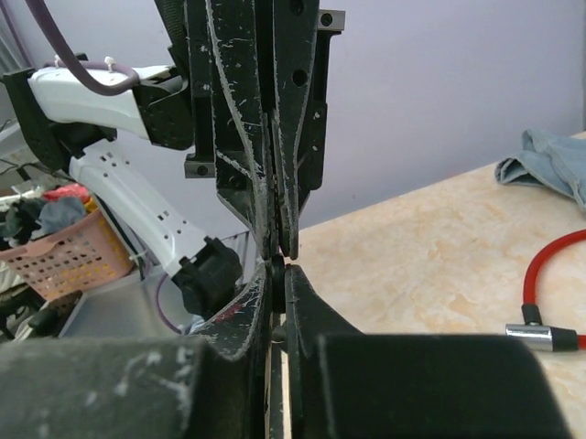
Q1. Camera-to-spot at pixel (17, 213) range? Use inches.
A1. Roughly 30.6 in from the viewpoint.

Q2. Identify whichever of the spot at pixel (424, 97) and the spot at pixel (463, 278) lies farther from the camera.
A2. the spot at pixel (424, 97)

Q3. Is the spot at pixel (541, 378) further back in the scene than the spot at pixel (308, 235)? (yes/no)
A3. No.

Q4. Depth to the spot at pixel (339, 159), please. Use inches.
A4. It's about 30.5 in away.

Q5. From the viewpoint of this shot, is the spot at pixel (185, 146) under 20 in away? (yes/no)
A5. Yes.

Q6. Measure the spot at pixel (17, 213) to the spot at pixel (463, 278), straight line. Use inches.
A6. That's roughly 35.0 in.

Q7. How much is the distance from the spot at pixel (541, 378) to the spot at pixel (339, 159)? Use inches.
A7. approx 30.0 in

